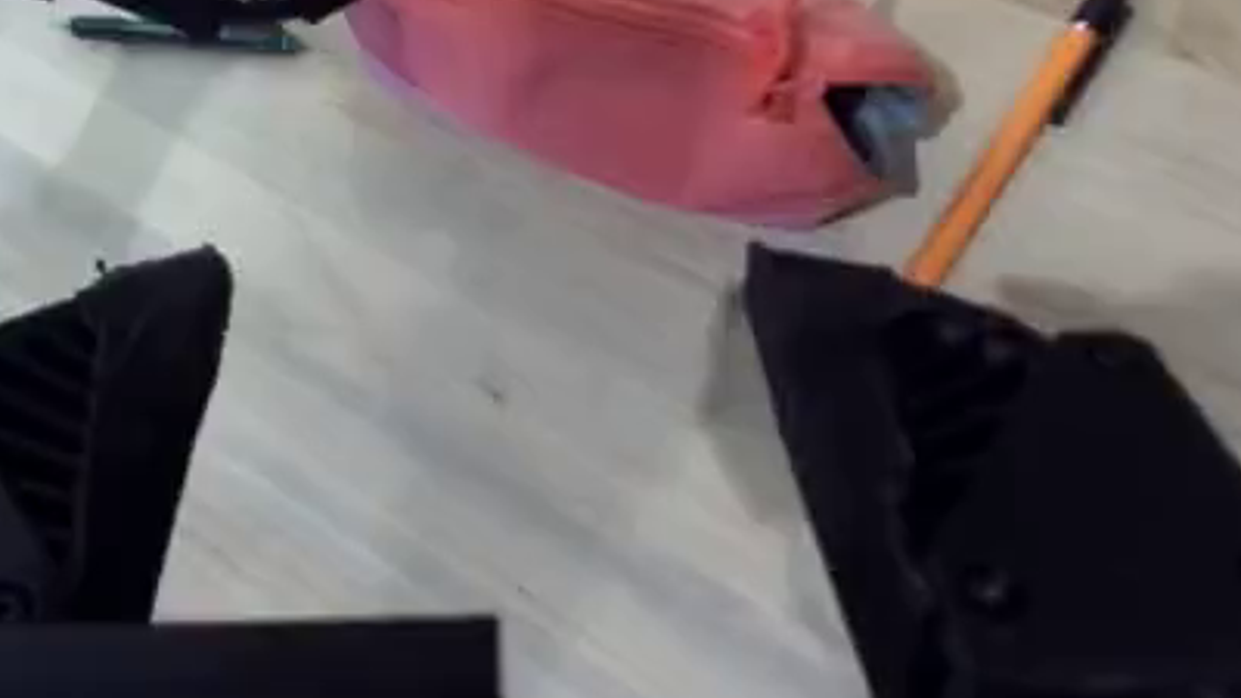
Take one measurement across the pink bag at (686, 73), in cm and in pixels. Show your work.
Real size ≈ 20.1 cm
Endpoints: (366, 51), (930, 90)
Size in the image = √((930 - 366)² + (90 - 51)²) = 565 px
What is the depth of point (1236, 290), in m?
0.352
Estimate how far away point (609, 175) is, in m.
0.399
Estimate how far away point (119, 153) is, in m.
0.555
